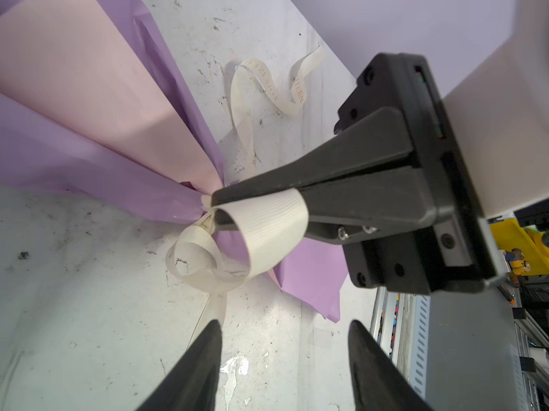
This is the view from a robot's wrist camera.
Depth to the surface at (165,112), please. [mm] 164 millimeters
What distance is there between the surface at (363,330) and the surface at (524,273) (mm)? 832 millimeters
please estimate depth for the surface at (197,74)
[mm] 318 millimeters
which one is more distant the surface at (369,320) or the surface at (524,273) the surface at (524,273)
How far into the scene is the surface at (422,209), counting from the camera (mm)? 81 millimeters
Checking: how far is the surface at (165,112) from the surface at (197,74) (mm)? 188 millimeters
Say the depth of the surface at (188,359). [mm] 74 millimeters
